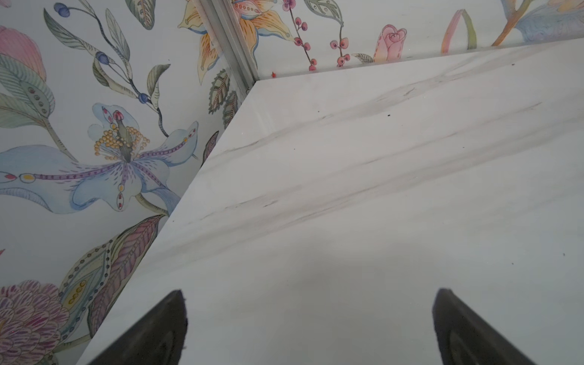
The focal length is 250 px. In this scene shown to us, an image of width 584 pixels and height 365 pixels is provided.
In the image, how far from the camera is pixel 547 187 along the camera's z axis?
0.628 feet

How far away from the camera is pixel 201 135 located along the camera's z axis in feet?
1.403

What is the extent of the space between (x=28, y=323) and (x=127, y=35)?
0.293m

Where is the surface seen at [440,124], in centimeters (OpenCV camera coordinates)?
(16.7, -6.1, 26.8)

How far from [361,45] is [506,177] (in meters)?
0.312

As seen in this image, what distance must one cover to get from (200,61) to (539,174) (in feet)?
1.510

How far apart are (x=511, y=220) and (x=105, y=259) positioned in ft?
1.310

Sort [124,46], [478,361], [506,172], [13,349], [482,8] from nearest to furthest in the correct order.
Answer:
[478,361] → [506,172] → [13,349] → [124,46] → [482,8]

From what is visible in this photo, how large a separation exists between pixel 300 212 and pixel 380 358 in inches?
4.96

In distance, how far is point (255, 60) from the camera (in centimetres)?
49.6

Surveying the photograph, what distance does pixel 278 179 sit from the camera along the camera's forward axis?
0.290 metres

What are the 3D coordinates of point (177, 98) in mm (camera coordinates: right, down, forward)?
(-169, -118, 382)

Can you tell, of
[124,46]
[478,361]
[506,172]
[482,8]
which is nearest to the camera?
[478,361]

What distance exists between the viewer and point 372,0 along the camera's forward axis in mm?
367

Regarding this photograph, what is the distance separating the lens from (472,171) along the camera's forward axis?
22.1 centimetres

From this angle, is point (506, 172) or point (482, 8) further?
point (482, 8)

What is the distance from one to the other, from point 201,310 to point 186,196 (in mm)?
138

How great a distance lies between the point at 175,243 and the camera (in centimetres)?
27.6

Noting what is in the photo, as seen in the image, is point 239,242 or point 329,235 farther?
point 239,242

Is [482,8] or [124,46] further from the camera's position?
[482,8]

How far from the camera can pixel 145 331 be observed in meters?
0.080

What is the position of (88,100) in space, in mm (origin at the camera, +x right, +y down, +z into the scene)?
(-216, -84, 281)

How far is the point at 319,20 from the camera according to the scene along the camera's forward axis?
41.1cm
